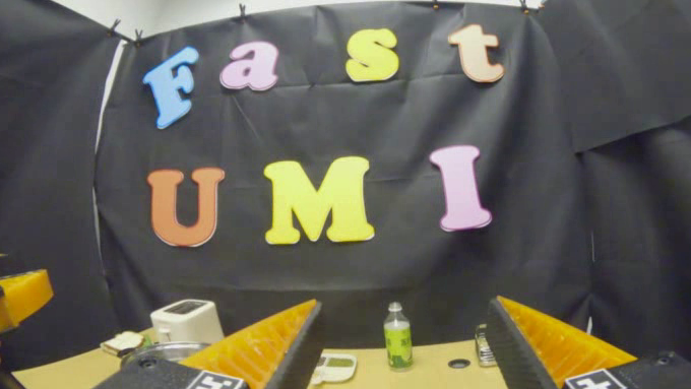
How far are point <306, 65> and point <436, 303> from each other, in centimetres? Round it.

Approx. 106 centimetres.

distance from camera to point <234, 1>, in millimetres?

Approx. 1726 millimetres.

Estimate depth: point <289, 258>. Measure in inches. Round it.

Approx. 42 inches.

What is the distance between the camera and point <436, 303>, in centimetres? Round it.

Approx. 99 centimetres.

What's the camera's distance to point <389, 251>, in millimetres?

Approx. 1023 millimetres.

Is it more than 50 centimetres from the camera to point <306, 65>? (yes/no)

Yes.

